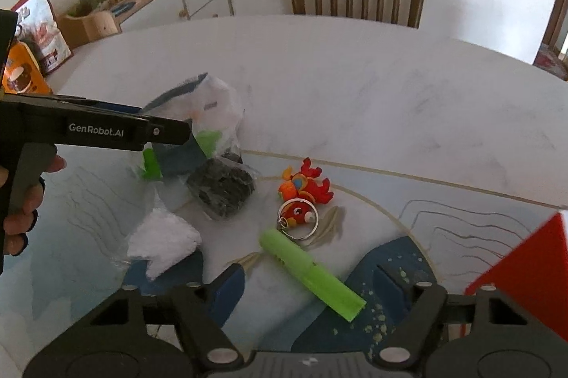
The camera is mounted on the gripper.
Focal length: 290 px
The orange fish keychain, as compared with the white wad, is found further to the right in the image.
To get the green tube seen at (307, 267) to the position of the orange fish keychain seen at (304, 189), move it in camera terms 0.2 centimeters left, 5.0 centimeters up and 3.5 centimeters forward.
